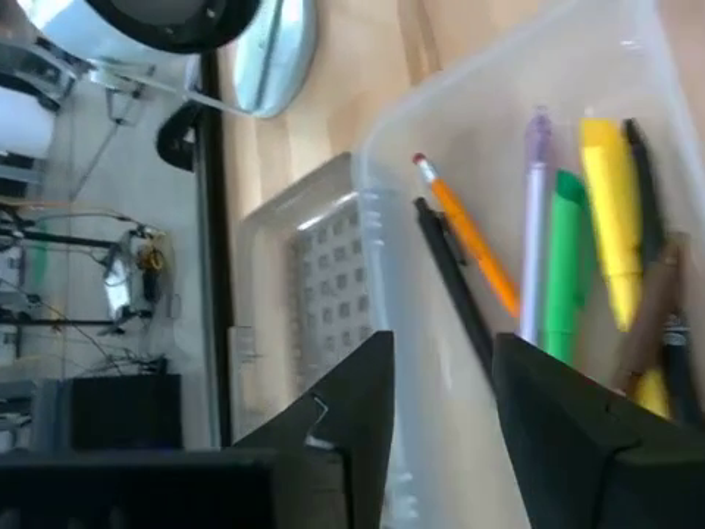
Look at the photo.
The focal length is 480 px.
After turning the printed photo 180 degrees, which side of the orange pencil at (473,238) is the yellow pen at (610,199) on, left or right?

Left

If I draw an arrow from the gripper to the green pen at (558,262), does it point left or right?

Right

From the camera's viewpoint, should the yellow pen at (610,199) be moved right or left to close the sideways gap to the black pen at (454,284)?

Left

